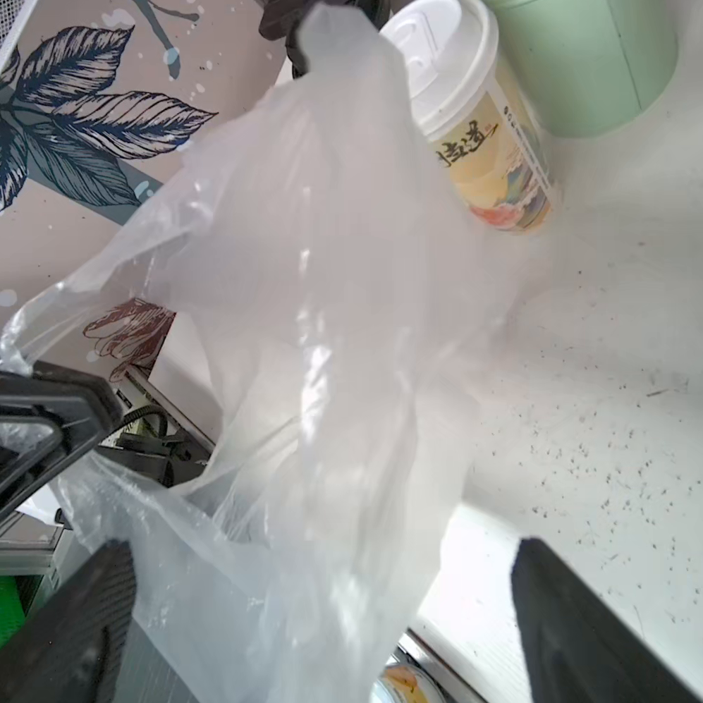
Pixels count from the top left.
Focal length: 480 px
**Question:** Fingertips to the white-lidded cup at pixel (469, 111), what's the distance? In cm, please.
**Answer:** 23.7 centimeters away.

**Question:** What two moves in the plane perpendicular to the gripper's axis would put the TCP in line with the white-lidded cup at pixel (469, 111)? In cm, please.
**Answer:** It's 7.9 centimeters to the right and 5.4 centimeters up in the gripper's frame.

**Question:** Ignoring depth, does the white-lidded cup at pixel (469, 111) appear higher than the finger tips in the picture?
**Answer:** Yes.

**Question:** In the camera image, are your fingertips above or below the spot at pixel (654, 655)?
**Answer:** The fingertips appear above the spot at pixel (654, 655) in the camera image.

